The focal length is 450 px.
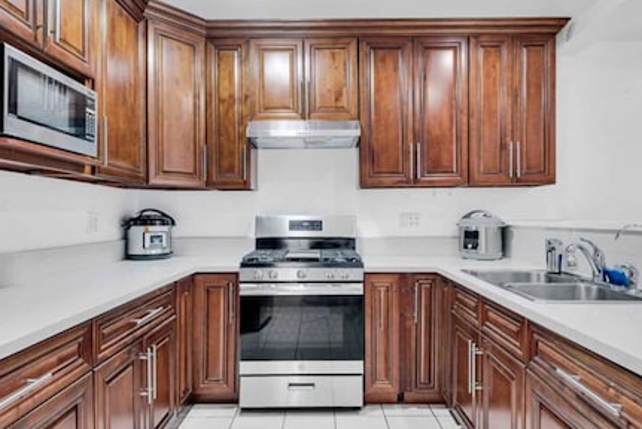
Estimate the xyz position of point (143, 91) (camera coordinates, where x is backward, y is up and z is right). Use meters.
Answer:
(-2.55, 0.70, -1.01)

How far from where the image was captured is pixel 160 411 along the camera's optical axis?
215 cm

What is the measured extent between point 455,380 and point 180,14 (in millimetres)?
2635

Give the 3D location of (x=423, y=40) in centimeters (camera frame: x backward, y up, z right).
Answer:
(-285, 111, 66)

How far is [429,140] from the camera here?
286 cm

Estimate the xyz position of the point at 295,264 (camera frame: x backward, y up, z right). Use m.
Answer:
(-2.62, -0.29, -0.15)

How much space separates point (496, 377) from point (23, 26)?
85.8 inches

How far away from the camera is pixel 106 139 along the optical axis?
6.94 feet

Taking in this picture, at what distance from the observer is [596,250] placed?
2000 mm

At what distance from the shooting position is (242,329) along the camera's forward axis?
257 centimetres

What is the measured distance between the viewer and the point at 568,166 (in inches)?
120

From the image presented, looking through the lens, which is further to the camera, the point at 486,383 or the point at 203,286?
the point at 203,286

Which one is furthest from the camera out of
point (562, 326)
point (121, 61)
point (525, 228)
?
point (525, 228)

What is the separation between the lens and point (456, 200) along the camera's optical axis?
10.3ft

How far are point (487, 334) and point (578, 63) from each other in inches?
84.3

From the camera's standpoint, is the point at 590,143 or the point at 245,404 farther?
the point at 590,143

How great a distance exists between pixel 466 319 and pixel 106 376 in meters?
1.61

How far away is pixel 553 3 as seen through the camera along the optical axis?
8.45ft

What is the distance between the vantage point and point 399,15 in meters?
2.73

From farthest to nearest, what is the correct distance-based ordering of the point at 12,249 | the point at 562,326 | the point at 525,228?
1. the point at 525,228
2. the point at 12,249
3. the point at 562,326

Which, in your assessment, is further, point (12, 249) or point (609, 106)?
point (609, 106)

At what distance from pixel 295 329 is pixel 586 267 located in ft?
5.04

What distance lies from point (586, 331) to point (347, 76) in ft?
6.99
